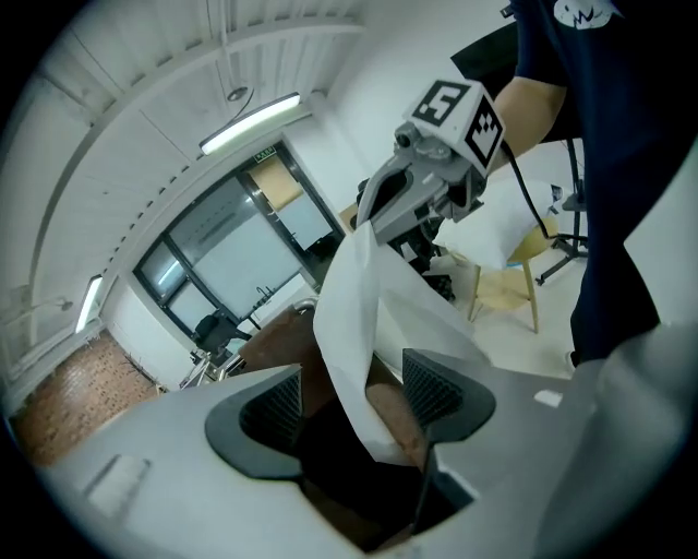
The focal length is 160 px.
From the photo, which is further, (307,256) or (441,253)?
(307,256)

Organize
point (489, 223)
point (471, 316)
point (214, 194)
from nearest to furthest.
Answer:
point (489, 223) → point (471, 316) → point (214, 194)

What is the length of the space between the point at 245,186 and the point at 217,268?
4.670 ft

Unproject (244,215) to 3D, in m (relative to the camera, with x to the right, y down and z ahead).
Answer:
(-1.731, -0.954, 2.321)

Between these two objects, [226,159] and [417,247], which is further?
[226,159]

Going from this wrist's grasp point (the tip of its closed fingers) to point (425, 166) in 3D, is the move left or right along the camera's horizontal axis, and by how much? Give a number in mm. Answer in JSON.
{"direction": "right", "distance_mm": 66}

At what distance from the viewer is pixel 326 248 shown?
2.977 metres

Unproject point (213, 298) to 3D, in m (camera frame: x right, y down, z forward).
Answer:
(-2.352, 0.413, 2.307)

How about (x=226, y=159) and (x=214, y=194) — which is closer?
(x=226, y=159)

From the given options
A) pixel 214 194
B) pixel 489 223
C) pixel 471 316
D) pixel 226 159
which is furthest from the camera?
pixel 214 194

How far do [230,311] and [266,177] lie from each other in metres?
2.386

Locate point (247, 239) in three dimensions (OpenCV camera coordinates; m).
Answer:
(-1.712, -0.570, 2.409)

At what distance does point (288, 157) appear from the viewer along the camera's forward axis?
2.379 meters

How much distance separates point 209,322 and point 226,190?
203.4 cm

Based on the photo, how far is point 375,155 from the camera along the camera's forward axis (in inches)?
83.48

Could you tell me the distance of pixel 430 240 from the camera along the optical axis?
48.13 inches

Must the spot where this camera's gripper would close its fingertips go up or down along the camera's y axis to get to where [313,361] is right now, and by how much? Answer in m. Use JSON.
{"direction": "down", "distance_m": 0.139}

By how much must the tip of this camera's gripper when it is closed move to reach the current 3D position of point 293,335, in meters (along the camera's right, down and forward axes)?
(-0.131, 0.078, 0.219)

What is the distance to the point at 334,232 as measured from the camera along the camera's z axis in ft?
9.724

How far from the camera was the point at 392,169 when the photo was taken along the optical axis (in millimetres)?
173

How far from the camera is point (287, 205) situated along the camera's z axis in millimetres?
2560

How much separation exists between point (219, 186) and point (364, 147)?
7.812 feet

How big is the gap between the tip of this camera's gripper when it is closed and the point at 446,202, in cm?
18.3

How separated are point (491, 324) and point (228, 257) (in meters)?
3.415

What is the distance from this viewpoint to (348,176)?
8.293 ft

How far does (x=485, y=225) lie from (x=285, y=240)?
2.734m

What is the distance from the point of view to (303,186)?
2595 mm
